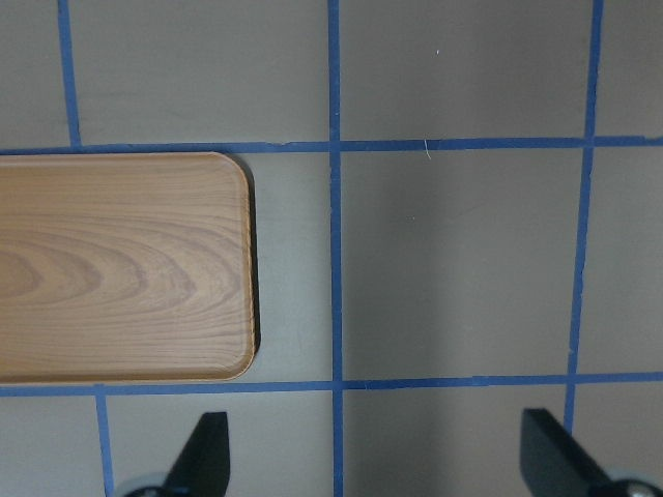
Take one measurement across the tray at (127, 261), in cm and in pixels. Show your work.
Physical span ≈ 22.6 cm
Edges: (125, 154), (128, 381)
Span in pixels = √((128 − 125)² + (381 − 154)²) = 227 px
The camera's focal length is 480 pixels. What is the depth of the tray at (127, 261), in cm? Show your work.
Depth = focal length × physical span ÷ span in pixels = 480 × 22.6 ÷ 227 = 47.8 cm
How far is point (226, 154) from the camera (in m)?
0.453
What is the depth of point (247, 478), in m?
0.508
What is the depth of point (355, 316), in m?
0.481
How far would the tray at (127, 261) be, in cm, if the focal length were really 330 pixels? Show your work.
Depth = focal length × physical span ÷ span in pixels = 330 × 22.6 ÷ 227 = 32.9 cm
